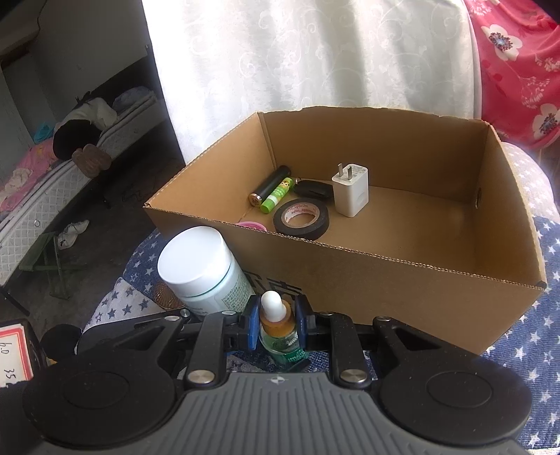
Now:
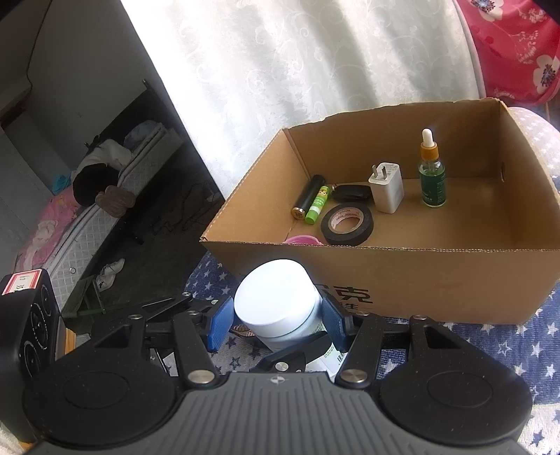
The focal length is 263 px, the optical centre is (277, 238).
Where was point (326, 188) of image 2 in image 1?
[289, 180]
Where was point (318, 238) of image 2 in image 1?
[266, 226]
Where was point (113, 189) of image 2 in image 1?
[92, 148]
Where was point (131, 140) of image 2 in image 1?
[121, 102]
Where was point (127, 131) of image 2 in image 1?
[118, 92]
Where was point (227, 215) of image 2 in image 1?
[178, 186]
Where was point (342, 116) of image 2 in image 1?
[320, 109]
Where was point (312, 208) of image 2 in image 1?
[270, 198]
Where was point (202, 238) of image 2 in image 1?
[146, 204]
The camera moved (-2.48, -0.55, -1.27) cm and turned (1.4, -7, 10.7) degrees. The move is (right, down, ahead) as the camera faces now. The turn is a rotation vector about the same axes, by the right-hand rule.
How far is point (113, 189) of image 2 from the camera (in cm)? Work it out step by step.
Match in image 1: (92, 148)
Lens distortion: too large to triangulate
Depth ≈ 148.4 cm
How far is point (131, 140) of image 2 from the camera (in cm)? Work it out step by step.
Match in image 1: (121, 102)
Lens distortion: too large to triangulate
Depth ≈ 193.3 cm
